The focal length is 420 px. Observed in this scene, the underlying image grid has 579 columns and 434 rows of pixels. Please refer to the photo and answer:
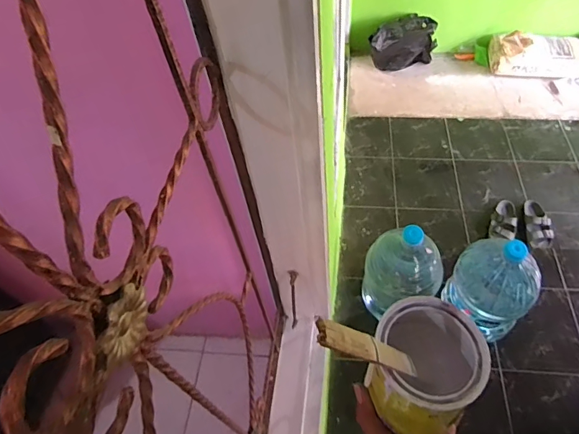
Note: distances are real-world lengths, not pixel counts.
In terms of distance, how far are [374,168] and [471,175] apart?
467 millimetres

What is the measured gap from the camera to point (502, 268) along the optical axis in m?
1.263

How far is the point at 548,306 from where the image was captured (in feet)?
4.928

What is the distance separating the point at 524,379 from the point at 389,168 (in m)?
1.038

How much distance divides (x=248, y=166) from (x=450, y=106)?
1.904 m

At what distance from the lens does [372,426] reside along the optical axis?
465 millimetres

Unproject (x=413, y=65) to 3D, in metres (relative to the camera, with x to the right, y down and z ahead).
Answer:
(0.771, -0.945, 2.478)

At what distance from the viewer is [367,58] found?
247.5 centimetres

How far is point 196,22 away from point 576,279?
1708 millimetres

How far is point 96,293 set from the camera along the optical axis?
0.976 ft

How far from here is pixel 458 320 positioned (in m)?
0.427

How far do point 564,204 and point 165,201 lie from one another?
2.112 meters

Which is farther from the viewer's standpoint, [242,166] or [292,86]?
[242,166]

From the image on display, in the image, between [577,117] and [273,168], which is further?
[577,117]

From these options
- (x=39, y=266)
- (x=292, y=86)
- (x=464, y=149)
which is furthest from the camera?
(x=464, y=149)

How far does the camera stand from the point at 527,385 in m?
1.454

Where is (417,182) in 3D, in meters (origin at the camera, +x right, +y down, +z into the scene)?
(0.622, -0.174, 1.996)

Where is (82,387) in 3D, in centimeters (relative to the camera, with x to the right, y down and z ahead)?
(-13.2, 10.7, 29.6)

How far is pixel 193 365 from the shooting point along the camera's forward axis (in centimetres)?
152.8

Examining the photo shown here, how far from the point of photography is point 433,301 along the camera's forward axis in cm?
43.7

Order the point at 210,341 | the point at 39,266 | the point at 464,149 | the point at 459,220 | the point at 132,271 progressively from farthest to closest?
1. the point at 464,149
2. the point at 459,220
3. the point at 210,341
4. the point at 132,271
5. the point at 39,266

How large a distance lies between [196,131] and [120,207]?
0.506 feet

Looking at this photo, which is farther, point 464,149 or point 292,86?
point 464,149
